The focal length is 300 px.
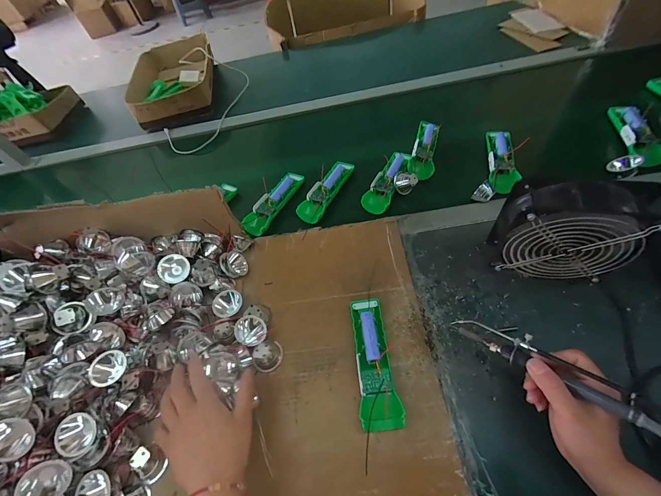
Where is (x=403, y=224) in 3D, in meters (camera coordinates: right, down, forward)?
(0.123, -0.040, 0.502)

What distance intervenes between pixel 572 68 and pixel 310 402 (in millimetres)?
818

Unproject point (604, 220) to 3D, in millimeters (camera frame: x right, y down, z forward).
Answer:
(281, -28, 303)

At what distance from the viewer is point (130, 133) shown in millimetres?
901

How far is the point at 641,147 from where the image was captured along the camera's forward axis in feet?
1.283

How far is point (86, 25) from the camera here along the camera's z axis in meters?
1.945

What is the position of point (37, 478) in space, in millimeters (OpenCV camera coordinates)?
(-318, 251, 322)

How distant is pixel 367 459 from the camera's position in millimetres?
330

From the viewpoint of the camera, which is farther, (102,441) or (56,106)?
(56,106)

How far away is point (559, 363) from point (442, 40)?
74.7 cm

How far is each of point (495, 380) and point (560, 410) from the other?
3.39 inches

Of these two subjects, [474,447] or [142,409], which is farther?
[142,409]

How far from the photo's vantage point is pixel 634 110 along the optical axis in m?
0.414

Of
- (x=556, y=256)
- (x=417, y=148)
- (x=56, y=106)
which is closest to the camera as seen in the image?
(x=556, y=256)

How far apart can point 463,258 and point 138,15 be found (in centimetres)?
262.4

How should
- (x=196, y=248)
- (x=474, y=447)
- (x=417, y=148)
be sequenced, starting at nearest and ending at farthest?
(x=474, y=447) < (x=196, y=248) < (x=417, y=148)

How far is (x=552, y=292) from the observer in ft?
1.308

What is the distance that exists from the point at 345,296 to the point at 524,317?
0.241m

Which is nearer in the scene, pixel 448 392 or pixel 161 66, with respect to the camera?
pixel 448 392

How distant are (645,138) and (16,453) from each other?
830 mm

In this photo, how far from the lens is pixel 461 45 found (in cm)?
68.6

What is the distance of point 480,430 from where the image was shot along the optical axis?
33.7cm

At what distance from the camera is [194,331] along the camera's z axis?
41.6 centimetres
